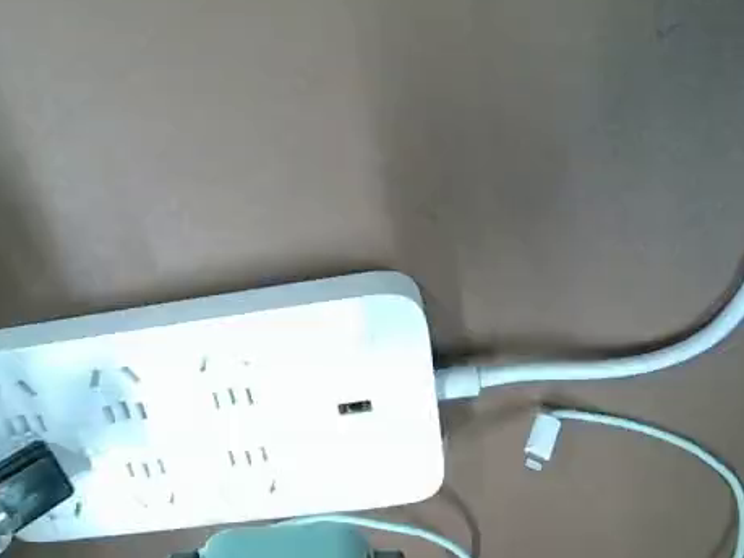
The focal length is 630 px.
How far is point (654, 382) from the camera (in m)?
0.251
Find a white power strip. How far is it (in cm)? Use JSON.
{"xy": [281, 401], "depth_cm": 22.8}
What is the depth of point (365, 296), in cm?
21.2
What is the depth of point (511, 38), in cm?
20.2
